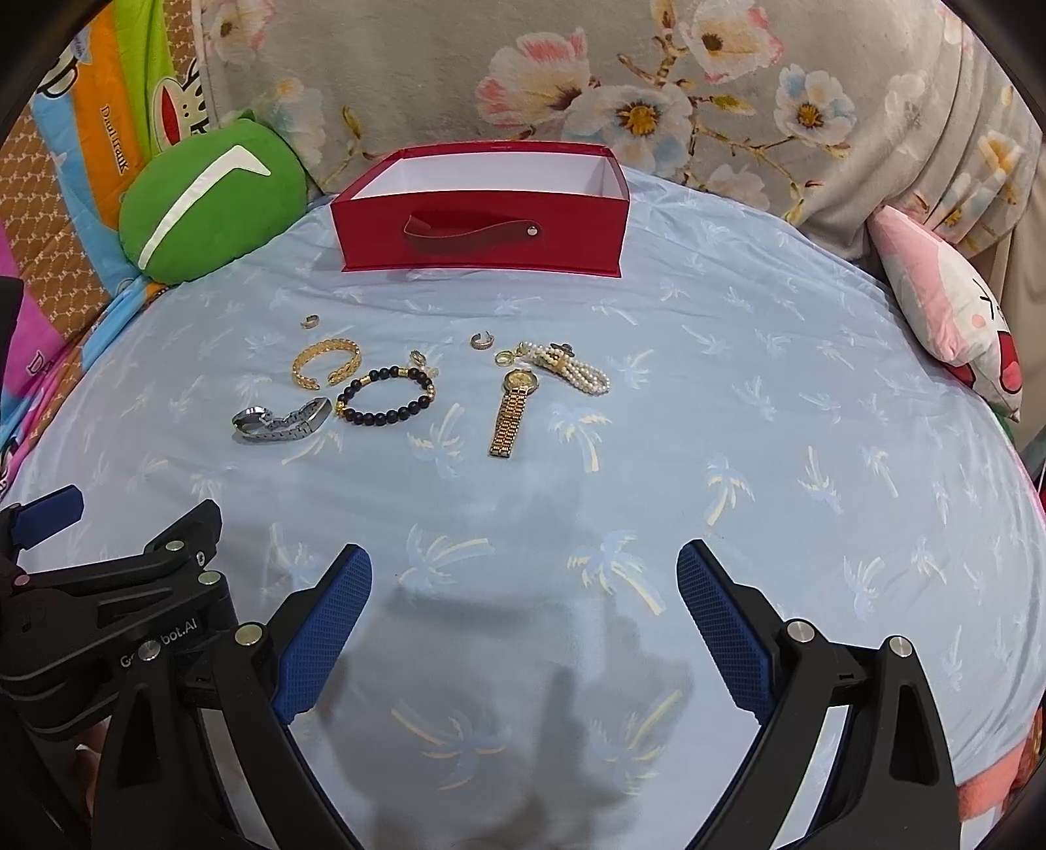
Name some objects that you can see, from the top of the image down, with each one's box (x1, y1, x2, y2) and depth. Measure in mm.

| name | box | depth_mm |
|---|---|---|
| red box | [331, 141, 629, 277] | 355 |
| gold ring | [470, 332, 494, 350] | 316 |
| gold bracelet | [291, 338, 362, 392] | 285 |
| black bead bracelet | [335, 366, 435, 426] | 259 |
| gold wristwatch | [489, 369, 539, 458] | 279 |

